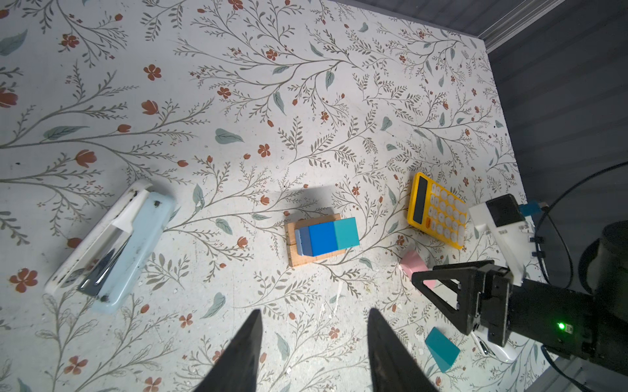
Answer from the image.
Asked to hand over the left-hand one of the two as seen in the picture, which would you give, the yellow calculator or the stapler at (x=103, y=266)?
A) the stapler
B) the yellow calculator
A)
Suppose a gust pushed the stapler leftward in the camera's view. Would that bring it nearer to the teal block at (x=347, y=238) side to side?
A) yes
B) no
B)
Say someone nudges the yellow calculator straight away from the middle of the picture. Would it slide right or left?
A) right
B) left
A)
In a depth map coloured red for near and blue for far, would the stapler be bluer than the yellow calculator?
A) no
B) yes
A)
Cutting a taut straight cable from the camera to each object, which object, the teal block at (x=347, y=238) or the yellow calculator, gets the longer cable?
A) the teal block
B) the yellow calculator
B)
